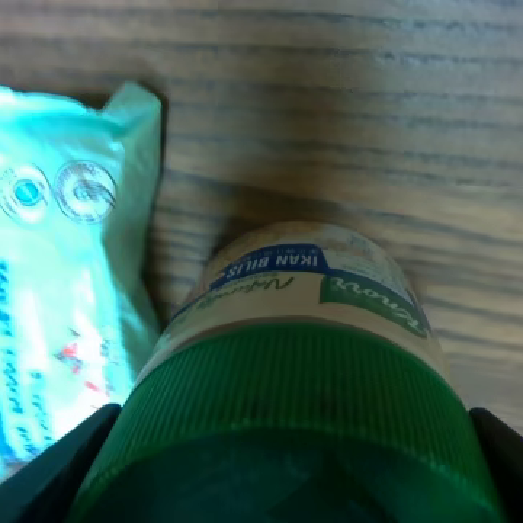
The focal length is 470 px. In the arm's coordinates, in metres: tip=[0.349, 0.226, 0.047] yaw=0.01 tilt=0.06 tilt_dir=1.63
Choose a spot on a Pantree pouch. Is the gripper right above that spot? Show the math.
Pantree pouch: pixel (2, 176)
Spot straight below the gripper: (307, 313)
Offset right in the image ≈ -0.070 m
Offset up in the image ≈ 0.046 m
Image right, in the arm's axes = (cos(yaw), sin(yaw)) = (cos(0.01), sin(0.01)) = (1.000, 0.010)
Image up, in the arm's axes = (-sin(yaw), cos(yaw)) = (-0.010, 1.000)
Move = offset right × image right + offset up × image up = -0.070 × (1.000, 0.010) + 0.046 × (-0.010, 1.000) = (-0.070, 0.045) m
New position = tip + move = (0.349, 0.226) + (-0.070, 0.045) = (0.279, 0.271) m
Distance to move = √((-0.070)² + 0.045²) = 0.083 m
Lined up (within 0.02 m)? 0.083 ≥ 0.02, so no
